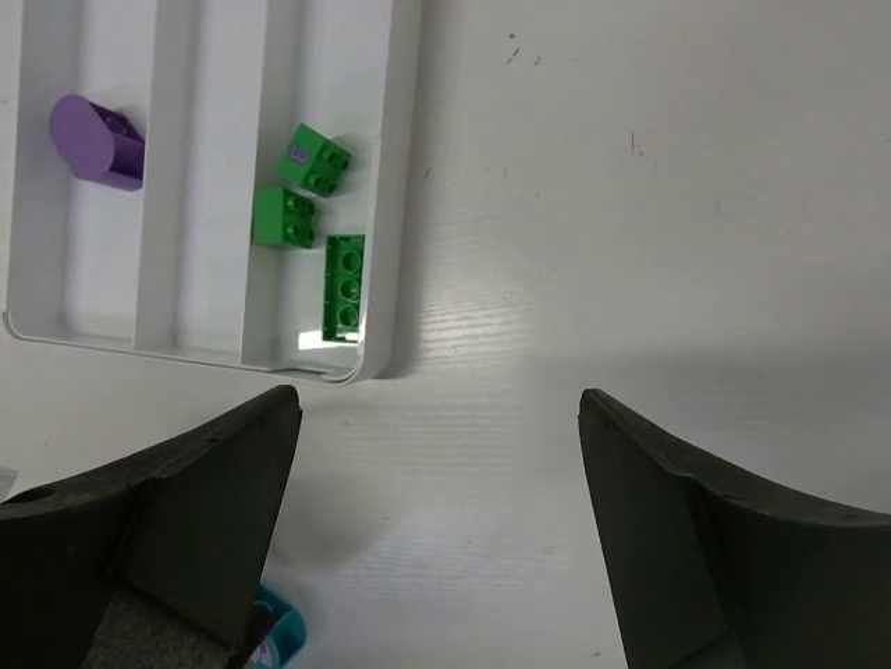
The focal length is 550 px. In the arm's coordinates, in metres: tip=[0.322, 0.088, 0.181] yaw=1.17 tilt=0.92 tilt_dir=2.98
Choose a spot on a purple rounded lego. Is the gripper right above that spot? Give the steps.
Purple rounded lego: pixel (98, 140)
Going straight down, the gripper lands at: (536, 369)
Gap right in the picture ≈ -0.272 m
Gap up in the picture ≈ 0.143 m
Picture right, in the arm's axes = (cos(yaw), sin(yaw)) = (cos(1.17), sin(1.17)) = (0.390, 0.921)
Picture up, in the arm's axes = (-sin(yaw), cos(yaw)) = (-0.921, 0.390)
Move = gap right * picture right + gap up * picture up = -0.272 * (0.390, 0.921) + 0.143 * (-0.921, 0.390) = (-0.238, -0.195) m
Target = tip + move = (0.322, 0.088) + (-0.238, -0.195) = (0.084, -0.107) m
Distance to move = sqrt((-0.238)^2 + (-0.195)^2) = 0.308 m
Lined up (within 0.02 m)? 0.308 >= 0.02, so no
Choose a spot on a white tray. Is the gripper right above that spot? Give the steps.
White tray: pixel (153, 271)
Going straight down, the gripper lands at: (536, 369)
Gap right in the picture ≈ -0.244 m
Gap up in the picture ≈ 0.060 m
Picture right, in the arm's axes = (cos(yaw), sin(yaw)) = (cos(1.17), sin(1.17)) = (0.390, 0.921)
Picture up, in the arm's axes = (-sin(yaw), cos(yaw)) = (-0.921, 0.390)
Move = gap right * picture right + gap up * picture up = -0.244 * (0.390, 0.921) + 0.060 * (-0.921, 0.390) = (-0.150, -0.201) m
Target = tip + move = (0.322, 0.088) + (-0.150, -0.201) = (0.172, -0.113) m
Distance to move = sqrt((-0.150)^2 + (-0.201)^2) = 0.251 m
Lined up (within 0.02 m)? 0.251 >= 0.02, so no
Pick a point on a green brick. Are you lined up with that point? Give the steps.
Green brick: pixel (313, 163)
Going straight down, the gripper lands at: (536, 369)
Gap right in the picture ≈ -0.118 m
Gap up in the picture ≈ 0.114 m
Picture right, in the arm's axes = (cos(yaw), sin(yaw)) = (cos(1.17), sin(1.17)) = (0.390, 0.921)
Picture up, in the arm's axes = (-sin(yaw), cos(yaw)) = (-0.921, 0.390)
Move = gap right * picture right + gap up * picture up = -0.118 * (0.390, 0.921) + 0.114 * (-0.921, 0.390) = (-0.151, -0.064) m
Target = tip + move = (0.322, 0.088) + (-0.151, -0.064) = (0.171, 0.024) m
Distance to move = sqrt((-0.151)^2 + (-0.064)^2) = 0.164 m
Lined up (within 0.02 m)? 0.164 >= 0.02, so no
